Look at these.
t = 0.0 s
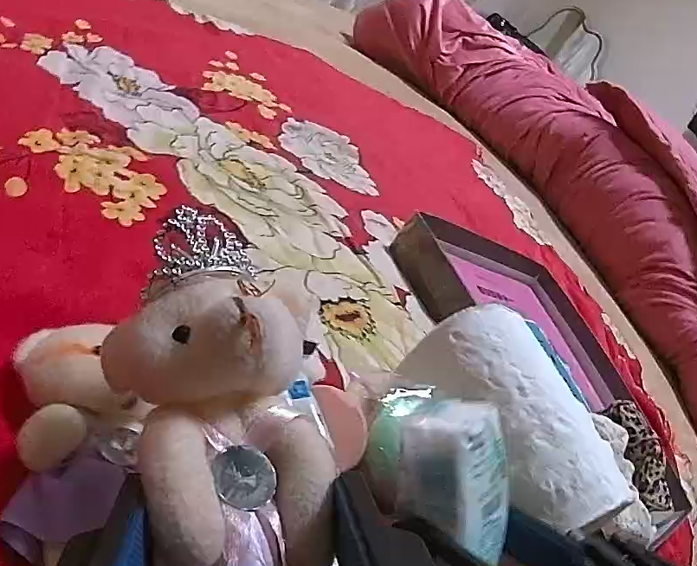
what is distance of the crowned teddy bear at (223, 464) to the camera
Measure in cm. 11.1 cm
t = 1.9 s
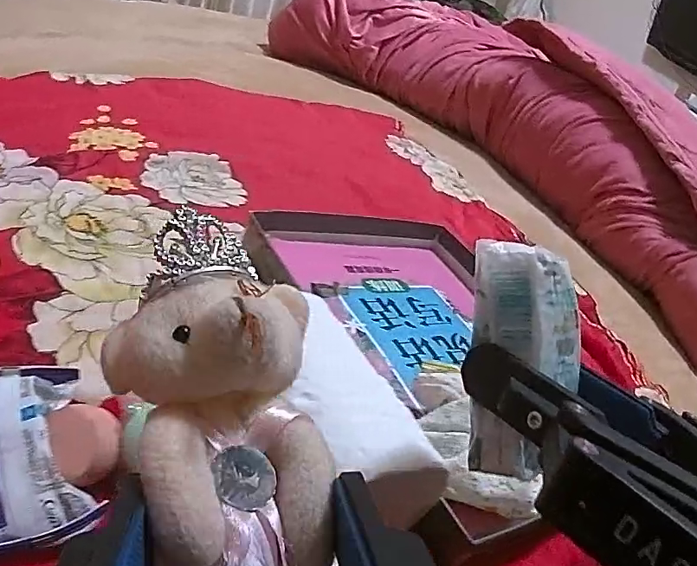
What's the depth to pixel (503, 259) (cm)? 16.7 cm
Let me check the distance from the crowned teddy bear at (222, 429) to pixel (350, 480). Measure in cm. 3.2 cm
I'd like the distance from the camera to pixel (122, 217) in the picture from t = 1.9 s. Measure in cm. 42.5 cm
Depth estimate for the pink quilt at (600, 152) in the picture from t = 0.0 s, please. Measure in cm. 98.4 cm
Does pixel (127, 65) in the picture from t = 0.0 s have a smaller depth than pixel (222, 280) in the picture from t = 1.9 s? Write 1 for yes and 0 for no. 0
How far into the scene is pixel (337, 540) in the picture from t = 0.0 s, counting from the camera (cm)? 10.3 cm
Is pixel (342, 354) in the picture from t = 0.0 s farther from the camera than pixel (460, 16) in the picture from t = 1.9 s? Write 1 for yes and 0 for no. 0
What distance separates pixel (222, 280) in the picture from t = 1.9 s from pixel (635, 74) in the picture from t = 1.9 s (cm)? 98.0 cm
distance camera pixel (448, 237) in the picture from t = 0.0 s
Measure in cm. 46.8 cm
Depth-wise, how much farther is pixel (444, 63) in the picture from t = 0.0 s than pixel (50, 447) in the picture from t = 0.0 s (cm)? 102.4 cm
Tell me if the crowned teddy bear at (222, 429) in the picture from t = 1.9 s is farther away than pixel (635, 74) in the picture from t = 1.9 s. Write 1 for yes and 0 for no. 0
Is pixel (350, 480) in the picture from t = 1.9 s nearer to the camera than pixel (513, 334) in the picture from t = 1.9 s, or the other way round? pixel (350, 480) in the picture from t = 1.9 s
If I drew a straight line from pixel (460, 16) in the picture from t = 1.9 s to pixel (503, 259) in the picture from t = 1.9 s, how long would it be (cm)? 137.7 cm
